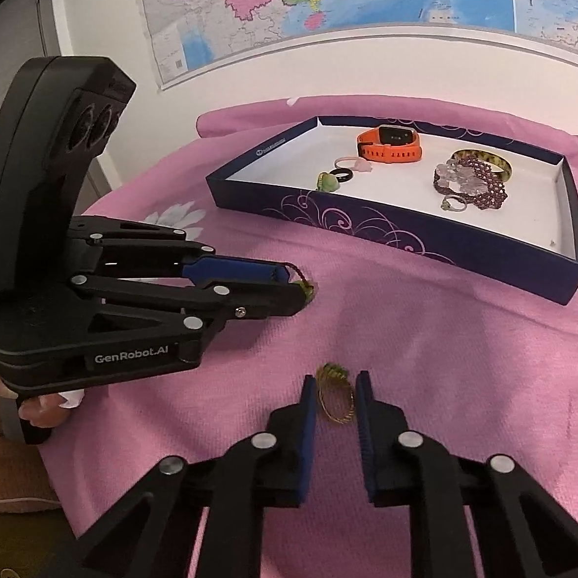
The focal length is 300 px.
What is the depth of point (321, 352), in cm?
14.3
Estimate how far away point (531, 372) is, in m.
0.116
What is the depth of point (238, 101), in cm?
46.8
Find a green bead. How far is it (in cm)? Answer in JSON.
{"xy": [335, 398], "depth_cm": 12.6}
